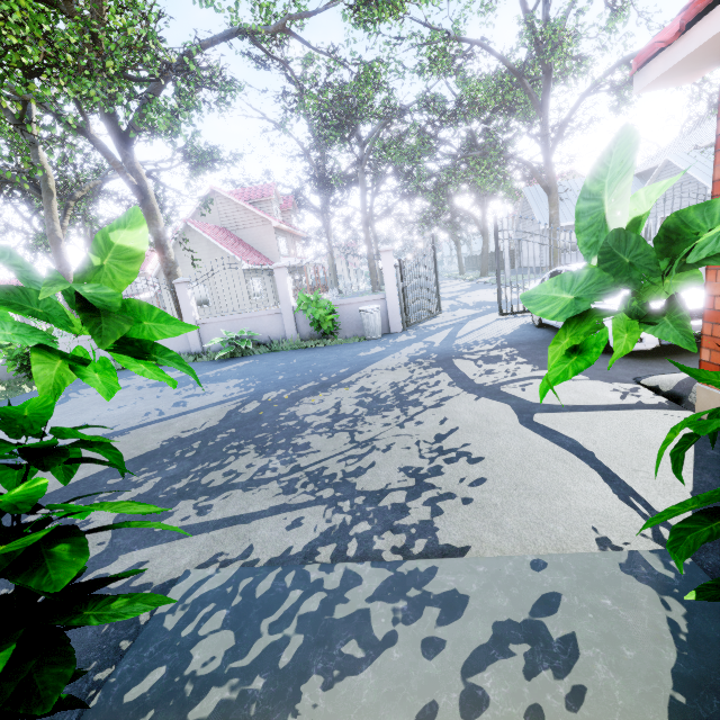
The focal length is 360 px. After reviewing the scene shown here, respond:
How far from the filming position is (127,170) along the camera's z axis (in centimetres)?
1174

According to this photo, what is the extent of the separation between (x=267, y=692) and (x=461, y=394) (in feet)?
13.8

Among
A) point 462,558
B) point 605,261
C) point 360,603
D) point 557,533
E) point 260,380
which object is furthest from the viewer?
point 260,380

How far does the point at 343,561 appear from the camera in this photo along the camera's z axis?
247cm

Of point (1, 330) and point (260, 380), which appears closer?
point (1, 330)

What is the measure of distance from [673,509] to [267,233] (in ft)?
95.8

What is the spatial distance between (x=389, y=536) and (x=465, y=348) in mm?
5883

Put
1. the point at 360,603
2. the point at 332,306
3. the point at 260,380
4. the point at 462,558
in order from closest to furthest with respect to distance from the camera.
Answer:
the point at 360,603 → the point at 462,558 → the point at 260,380 → the point at 332,306

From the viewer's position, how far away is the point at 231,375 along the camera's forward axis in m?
8.66

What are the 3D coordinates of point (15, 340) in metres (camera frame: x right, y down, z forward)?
(-1.36, -0.08, 1.42)

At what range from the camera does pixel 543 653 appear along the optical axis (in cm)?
159

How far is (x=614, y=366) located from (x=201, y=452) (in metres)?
6.02

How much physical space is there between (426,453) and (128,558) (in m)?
2.72

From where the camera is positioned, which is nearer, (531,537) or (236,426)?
(531,537)

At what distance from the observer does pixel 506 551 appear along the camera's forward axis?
2352 mm

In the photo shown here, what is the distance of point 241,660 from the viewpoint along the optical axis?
1.75 metres

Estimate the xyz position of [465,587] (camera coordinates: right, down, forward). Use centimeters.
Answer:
(57, 125, 197)

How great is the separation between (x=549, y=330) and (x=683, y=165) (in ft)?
63.0

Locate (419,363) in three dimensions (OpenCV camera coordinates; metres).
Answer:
(1.18, 0.08, 7.20)

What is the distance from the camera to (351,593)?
204cm

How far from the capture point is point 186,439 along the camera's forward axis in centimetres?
507

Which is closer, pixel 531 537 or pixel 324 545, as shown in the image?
pixel 531 537

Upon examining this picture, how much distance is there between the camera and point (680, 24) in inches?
105
